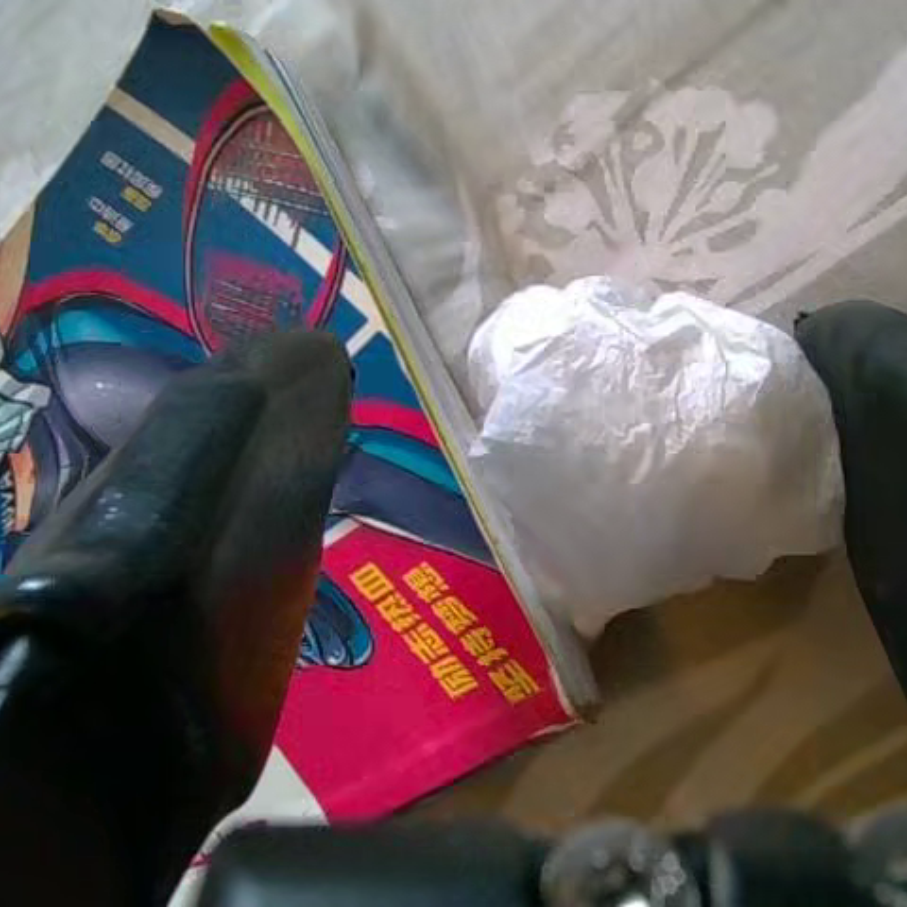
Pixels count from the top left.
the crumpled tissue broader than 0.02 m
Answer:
Yes
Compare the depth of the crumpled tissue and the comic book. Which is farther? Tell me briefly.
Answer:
The comic book lies farther out.
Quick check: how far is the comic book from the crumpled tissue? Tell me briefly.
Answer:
My estimate is 0.047 m.
